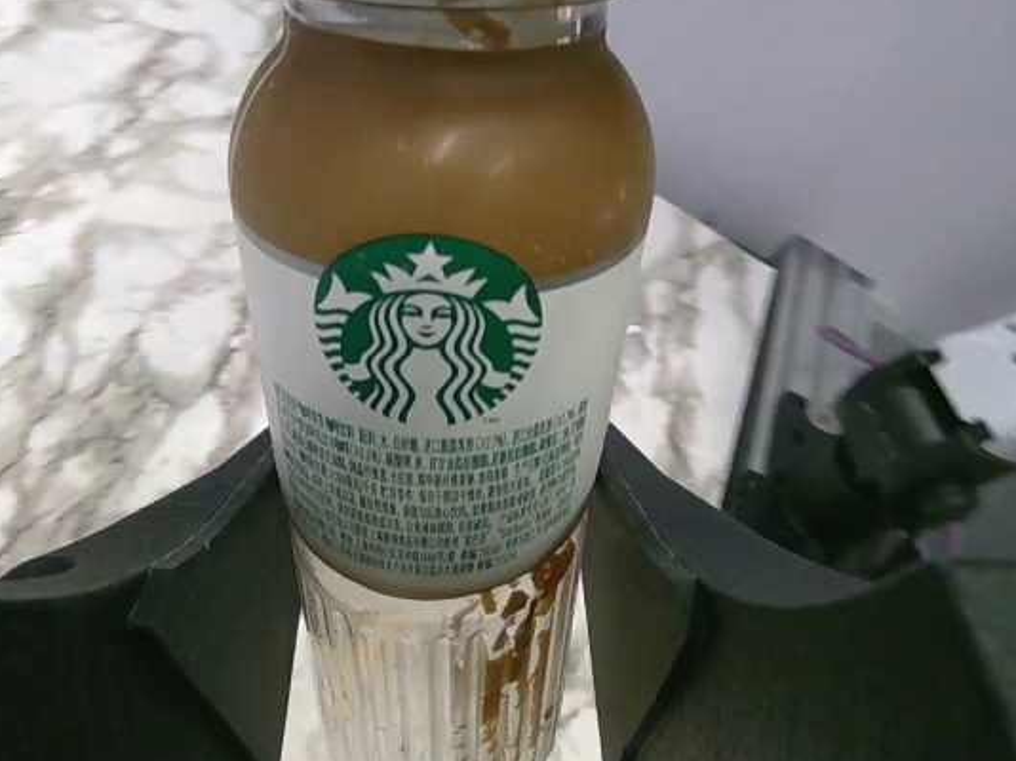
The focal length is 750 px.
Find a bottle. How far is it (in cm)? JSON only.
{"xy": [442, 158], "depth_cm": 7.2}
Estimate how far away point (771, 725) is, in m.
0.057
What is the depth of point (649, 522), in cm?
9.1
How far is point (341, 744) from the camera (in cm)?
13.6
